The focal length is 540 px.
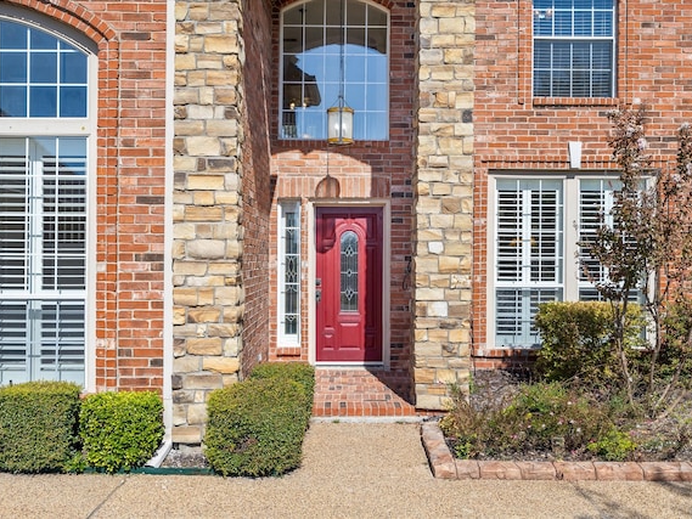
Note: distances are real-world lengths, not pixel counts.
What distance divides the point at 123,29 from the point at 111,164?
1197mm

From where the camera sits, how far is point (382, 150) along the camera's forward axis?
691 cm

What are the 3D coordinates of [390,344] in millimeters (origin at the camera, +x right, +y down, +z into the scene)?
(586, 1107, 6976)

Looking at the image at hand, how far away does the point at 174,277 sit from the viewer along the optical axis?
4.71m

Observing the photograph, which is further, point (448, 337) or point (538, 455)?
point (448, 337)

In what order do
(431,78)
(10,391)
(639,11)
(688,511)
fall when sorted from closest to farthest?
(688,511)
(10,391)
(431,78)
(639,11)

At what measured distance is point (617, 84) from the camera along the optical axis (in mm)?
6673

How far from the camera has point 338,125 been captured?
677 cm

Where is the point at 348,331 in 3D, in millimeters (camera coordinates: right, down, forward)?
(33, 965, 7219)

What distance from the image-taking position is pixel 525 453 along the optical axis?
4324mm

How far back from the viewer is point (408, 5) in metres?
6.86

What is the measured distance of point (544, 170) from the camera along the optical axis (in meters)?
6.66

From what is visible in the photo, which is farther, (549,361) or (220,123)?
(549,361)

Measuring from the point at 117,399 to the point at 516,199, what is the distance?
5019 mm

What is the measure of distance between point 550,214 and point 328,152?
9.55 feet

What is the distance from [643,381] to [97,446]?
5432mm

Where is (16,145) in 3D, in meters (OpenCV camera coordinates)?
(-3.03, -1.05, 4.96)

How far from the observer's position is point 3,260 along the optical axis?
494 centimetres

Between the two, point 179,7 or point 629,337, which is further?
point 629,337

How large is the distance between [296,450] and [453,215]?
265cm

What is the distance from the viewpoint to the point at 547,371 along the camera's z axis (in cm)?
620

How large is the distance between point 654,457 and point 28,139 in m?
6.02

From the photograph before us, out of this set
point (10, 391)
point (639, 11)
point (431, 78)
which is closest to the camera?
point (10, 391)
